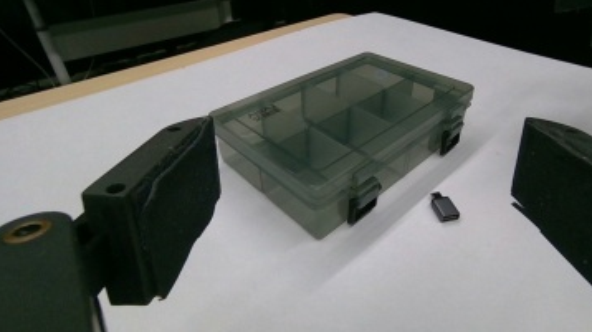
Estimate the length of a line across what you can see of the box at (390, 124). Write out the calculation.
Physical size: about 20.8 cm
Edge pixels: (249, 181), (472, 92)
Size in pixels = sqrt((472 - 249)^2 + (181 - 92)^2) = 240 px
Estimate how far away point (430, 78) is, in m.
0.356
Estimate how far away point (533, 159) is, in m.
0.092
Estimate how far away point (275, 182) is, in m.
0.247
